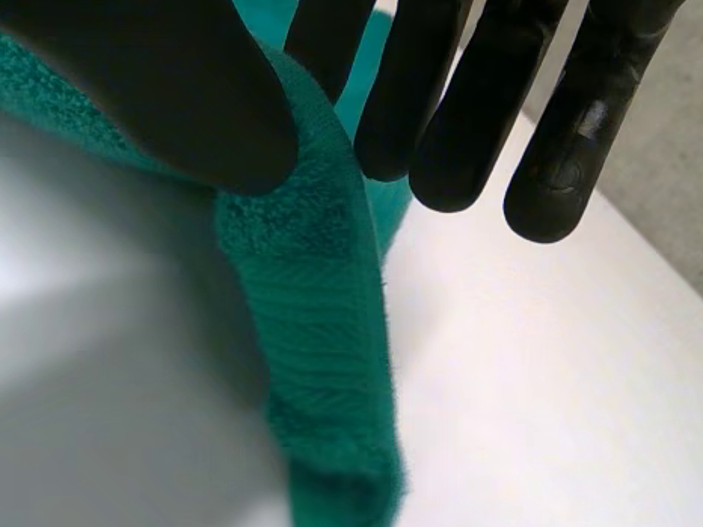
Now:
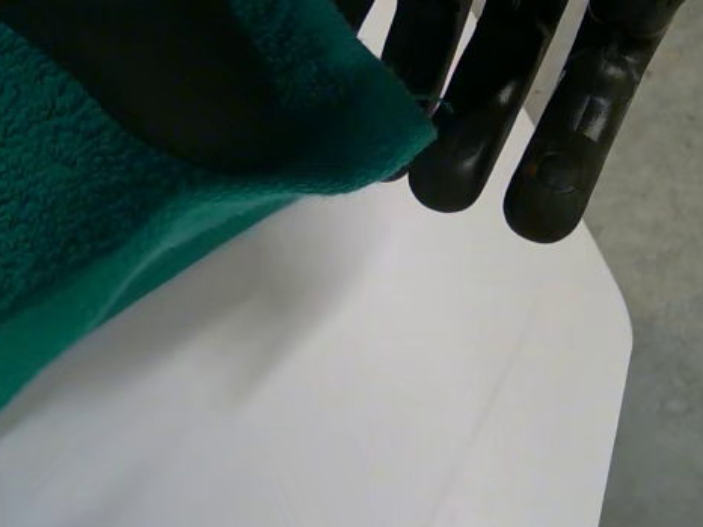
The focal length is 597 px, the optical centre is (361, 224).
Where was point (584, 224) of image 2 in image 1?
out of view
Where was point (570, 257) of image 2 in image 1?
out of view
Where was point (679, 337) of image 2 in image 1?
out of view
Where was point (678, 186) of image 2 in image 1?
out of view
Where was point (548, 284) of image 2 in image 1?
out of view
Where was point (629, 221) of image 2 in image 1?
out of view
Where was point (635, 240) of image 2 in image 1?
out of view
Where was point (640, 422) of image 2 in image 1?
out of view
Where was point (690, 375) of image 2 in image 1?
out of view
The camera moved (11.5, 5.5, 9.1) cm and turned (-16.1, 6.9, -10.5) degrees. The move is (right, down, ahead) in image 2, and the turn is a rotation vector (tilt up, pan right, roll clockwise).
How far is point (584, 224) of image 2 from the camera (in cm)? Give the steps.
Match in image 1: out of view, so can't triangulate
Depth: about 59.6 cm
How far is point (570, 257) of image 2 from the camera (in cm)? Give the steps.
Match in image 1: out of view, so can't triangulate
Depth: about 52.5 cm
